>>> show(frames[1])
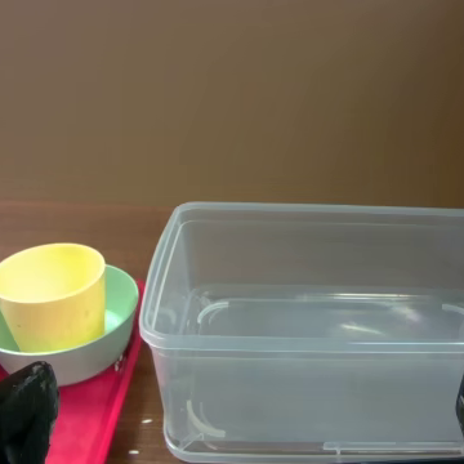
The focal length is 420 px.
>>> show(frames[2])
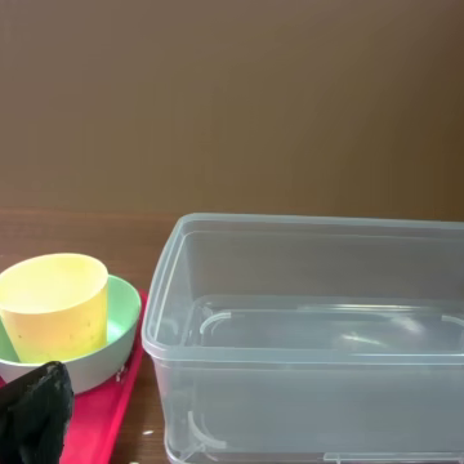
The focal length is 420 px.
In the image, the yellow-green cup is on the left.
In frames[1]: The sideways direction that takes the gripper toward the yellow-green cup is left.
